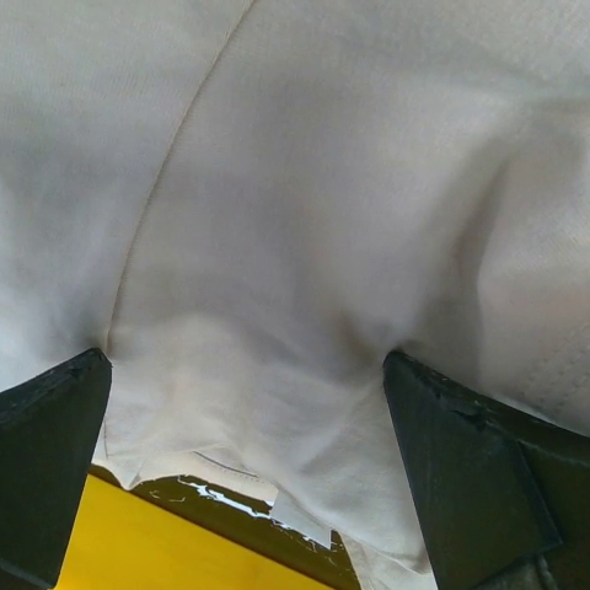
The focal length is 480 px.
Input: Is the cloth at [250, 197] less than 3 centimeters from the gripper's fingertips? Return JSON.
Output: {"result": false}
